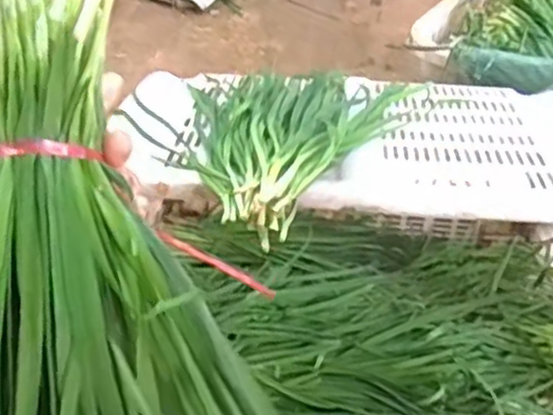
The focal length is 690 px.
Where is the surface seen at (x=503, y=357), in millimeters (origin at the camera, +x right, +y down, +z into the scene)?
(277, 183, 837)

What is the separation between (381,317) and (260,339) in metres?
0.162

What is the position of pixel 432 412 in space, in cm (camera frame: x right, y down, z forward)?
(18.7, 24.6, 82.4)

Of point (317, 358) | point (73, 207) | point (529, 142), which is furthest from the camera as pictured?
point (317, 358)

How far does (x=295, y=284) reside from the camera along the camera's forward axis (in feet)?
3.124

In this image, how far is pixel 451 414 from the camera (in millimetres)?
824

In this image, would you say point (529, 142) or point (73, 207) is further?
point (529, 142)

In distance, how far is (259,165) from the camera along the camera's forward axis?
591 millimetres

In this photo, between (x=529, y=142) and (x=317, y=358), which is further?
(x=317, y=358)

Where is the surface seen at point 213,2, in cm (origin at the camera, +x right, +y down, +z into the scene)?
(-18.3, -60.3, 200.5)

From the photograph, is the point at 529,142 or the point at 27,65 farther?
the point at 529,142

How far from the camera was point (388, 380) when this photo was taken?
860 mm

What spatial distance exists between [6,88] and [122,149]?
6.1 centimetres

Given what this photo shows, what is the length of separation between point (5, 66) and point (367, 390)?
0.674 meters

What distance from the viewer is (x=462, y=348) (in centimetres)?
85.2

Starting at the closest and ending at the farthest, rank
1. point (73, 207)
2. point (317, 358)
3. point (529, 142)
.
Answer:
point (73, 207) → point (529, 142) → point (317, 358)

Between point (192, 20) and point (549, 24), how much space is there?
44.26 inches

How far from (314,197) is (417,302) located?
344 mm

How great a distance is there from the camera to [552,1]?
110.8cm

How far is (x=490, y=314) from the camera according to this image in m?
0.868

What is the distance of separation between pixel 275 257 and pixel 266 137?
35.6 cm

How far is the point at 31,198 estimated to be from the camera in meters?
0.296

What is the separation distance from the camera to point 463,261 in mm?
932
